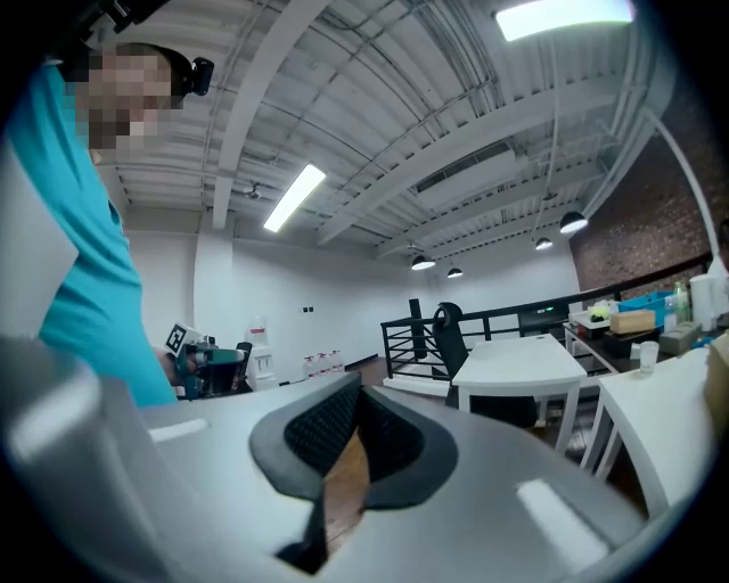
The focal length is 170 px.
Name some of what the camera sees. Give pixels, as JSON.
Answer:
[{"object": "desk", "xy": [521, 363]}, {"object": "chair", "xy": [455, 341]}]

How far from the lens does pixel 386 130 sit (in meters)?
1.609
